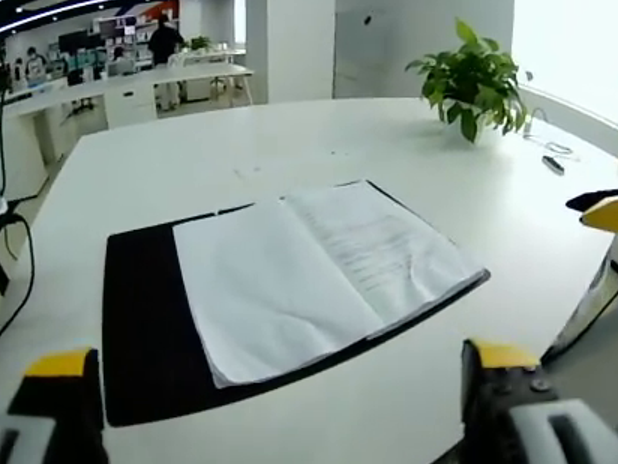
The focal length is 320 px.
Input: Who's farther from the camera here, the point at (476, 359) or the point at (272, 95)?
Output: point at (272, 95)
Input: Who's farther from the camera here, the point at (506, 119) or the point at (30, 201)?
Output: point at (30, 201)
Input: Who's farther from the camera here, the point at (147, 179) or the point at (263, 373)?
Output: point at (147, 179)
